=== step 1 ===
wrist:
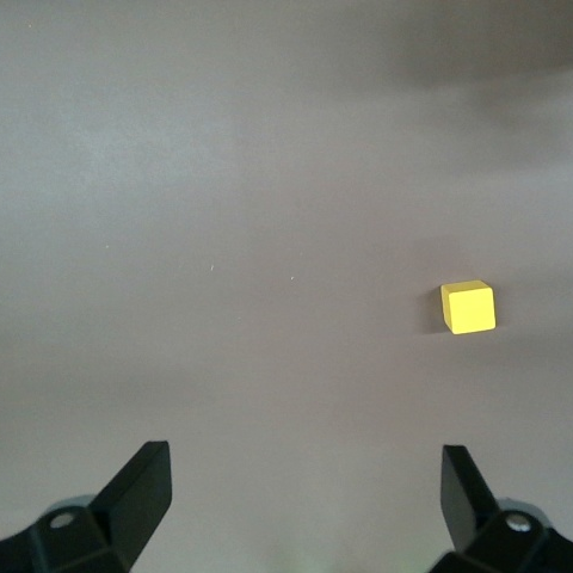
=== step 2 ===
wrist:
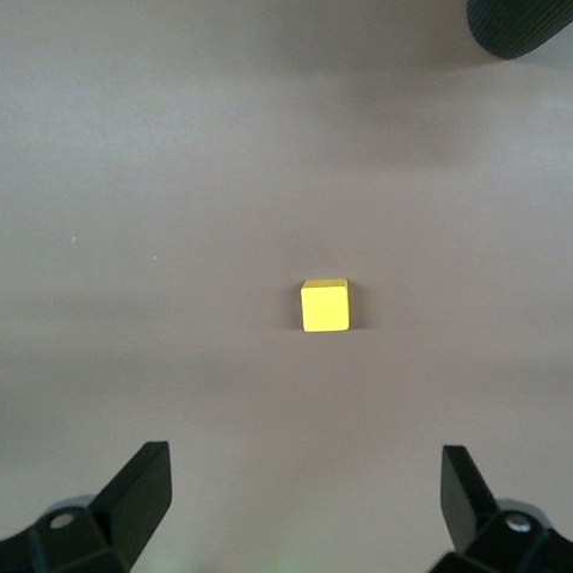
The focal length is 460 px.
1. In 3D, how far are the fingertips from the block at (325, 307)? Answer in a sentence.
The block at (325, 307) lies roughly 344 millimeters from the fingertips.
